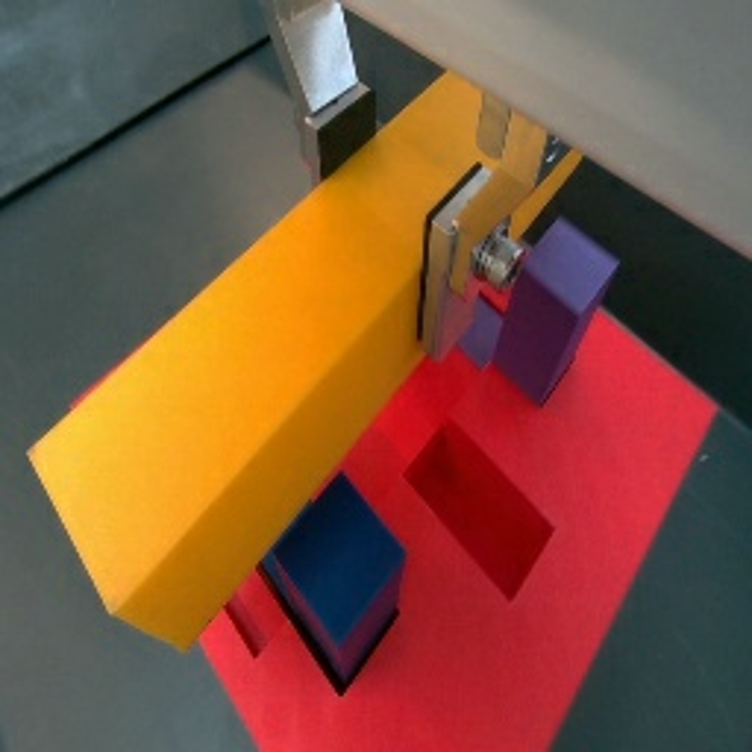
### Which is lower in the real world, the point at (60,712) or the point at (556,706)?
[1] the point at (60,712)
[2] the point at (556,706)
1

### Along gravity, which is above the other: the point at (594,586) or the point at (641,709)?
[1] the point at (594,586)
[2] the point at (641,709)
1

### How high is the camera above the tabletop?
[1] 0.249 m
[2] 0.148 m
1

